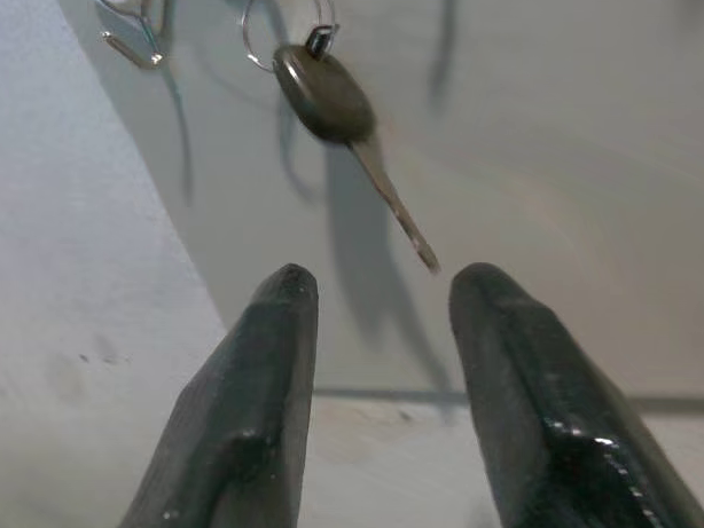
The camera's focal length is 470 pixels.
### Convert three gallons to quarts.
12 quarts

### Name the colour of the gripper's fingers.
Black

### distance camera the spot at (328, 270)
0.181m.

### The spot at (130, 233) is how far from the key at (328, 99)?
0.161m.

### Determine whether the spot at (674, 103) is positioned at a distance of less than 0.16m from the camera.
Yes.

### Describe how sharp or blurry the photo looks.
Slightly blurry and soft

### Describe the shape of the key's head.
A rounded oval

